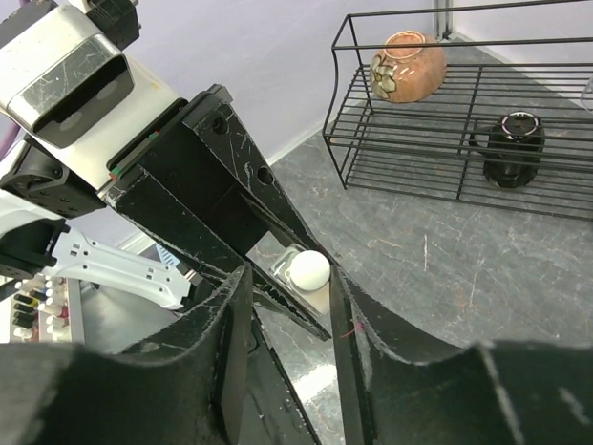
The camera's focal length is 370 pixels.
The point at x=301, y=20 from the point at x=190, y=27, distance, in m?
0.220 metres
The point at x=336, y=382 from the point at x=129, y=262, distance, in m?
0.369 metres
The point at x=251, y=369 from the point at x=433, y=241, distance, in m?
0.387 metres
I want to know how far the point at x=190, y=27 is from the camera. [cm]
63.9 centimetres
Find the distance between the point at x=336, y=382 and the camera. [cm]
59.5 centimetres
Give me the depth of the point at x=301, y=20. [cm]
72.8 centimetres
